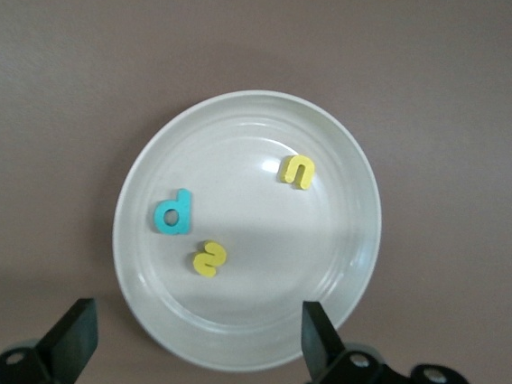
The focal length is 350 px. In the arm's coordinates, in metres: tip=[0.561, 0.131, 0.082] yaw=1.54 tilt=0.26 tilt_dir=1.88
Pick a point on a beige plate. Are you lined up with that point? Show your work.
Beige plate: at (339, 261)
Spot straight below the gripper: (179, 261)
Gap right in the image ≈ 0.127 m
Gap up in the image ≈ -0.009 m
Image right, in the arm's axes = (cos(yaw), sin(yaw)) = (cos(1.54), sin(1.54)) = (0.031, 1.000)
Image up, in the arm's axes = (-sin(yaw), cos(yaw)) = (-1.000, 0.031)
Move = gap right · image right + gap up · image up = 0.127 · (0.031, 1.000) + (-0.009) · (-1.000, 0.031) = (0.013, 0.127) m
Target = tip + move = (0.561, 0.131) + (0.013, 0.127) = (0.574, 0.258) m
Distance to move = √(0.013² + 0.127²) = 0.128 m
Lined up (within 0.02 m)? 0.128 ≥ 0.02, so no
